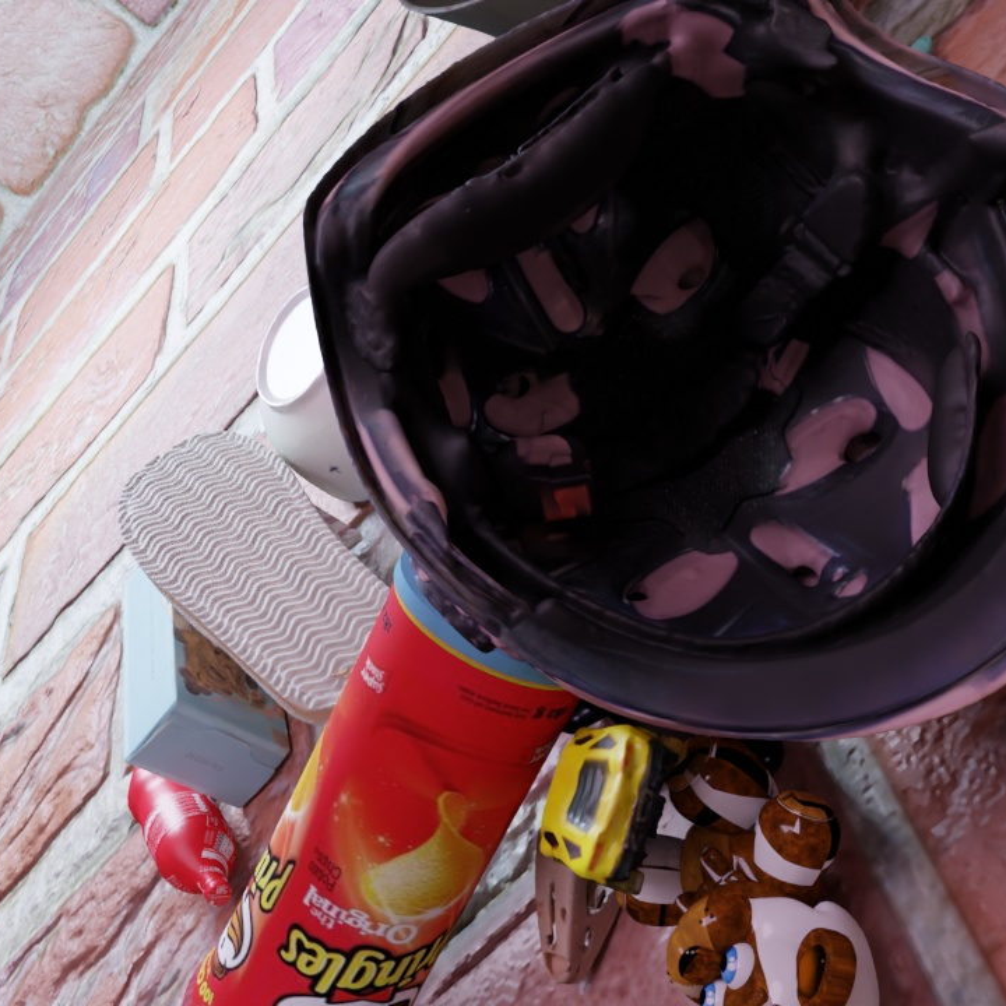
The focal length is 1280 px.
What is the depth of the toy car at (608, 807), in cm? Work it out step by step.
Edge pixels: (630, 724), (582, 879)
Physical size ≈ 5.2 cm
Size in pixels = √((630 − 582)² + (879 − 724)²) = 162 px
Distance = focal length × physical size / size in pixels = 1280 × 5.2 / 162 = 41.1 cm
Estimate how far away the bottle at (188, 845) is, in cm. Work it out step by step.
Edge pixels: (152, 773), (219, 906)
Physical size ≈ 8.1 cm
Size in pixels = √((219 − 152)² + (906 − 773)²) = 149 px
Distance = focal length × physical size / size in pixels = 1280 × 8.1 / 149 = 69.6 cm
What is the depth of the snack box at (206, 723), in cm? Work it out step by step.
Edge pixels: (122, 596), (287, 757)
Physical size ≈ 13.5 cm
Size in pixels = √((287 − 122)² + (757 − 596)²) = 231 px
Distance = focal length × physical size / size in pixels = 1280 × 13.5 / 231 = 74.8 cm
